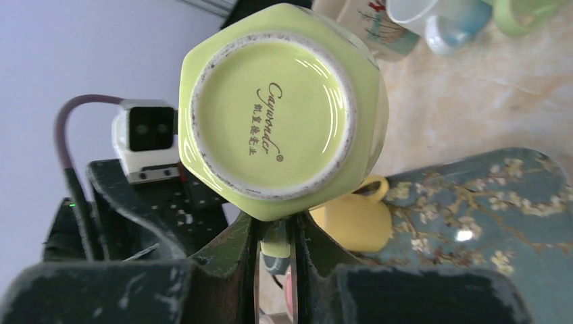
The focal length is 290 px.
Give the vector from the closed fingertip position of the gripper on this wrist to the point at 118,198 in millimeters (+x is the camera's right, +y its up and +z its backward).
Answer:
(-107, -2, -43)

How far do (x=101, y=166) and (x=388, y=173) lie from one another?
0.36 m

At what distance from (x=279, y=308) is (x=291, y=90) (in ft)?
2.00

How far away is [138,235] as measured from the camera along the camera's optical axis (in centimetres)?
19.5

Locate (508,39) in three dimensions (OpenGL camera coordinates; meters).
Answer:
(0.242, 0.136, -0.315)

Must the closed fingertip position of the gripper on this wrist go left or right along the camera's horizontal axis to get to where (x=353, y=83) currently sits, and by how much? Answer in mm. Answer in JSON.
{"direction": "right", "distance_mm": 24}

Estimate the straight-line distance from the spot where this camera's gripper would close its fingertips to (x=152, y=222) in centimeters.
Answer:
8.2

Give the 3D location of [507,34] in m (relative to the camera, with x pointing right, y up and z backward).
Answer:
(0.192, 0.113, -0.251)

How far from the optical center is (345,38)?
89 mm

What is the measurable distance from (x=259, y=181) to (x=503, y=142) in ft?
1.05

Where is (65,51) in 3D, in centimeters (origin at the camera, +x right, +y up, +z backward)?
(-46.2, 23.6, -60.4)

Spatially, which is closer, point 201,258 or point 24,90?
point 201,258

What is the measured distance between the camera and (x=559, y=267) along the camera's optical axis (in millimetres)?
245

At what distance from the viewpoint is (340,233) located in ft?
1.22

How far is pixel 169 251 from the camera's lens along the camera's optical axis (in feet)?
0.55

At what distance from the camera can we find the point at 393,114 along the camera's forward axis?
44.2cm

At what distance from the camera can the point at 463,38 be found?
1.108 feet

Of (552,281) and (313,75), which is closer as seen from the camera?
(313,75)

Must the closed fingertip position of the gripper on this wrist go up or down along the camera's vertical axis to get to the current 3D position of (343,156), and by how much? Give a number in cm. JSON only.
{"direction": "up", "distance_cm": 2.3}

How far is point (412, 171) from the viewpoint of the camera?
0.37 m

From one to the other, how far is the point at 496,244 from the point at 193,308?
0.34 metres

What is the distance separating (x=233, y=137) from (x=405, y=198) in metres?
0.35

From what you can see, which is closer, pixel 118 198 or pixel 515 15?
pixel 118 198

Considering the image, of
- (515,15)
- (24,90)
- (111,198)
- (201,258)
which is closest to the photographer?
(201,258)

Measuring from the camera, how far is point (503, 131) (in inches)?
11.96

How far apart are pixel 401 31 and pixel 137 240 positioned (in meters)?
0.41

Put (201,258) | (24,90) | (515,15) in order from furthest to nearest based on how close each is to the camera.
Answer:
(24,90) > (515,15) > (201,258)
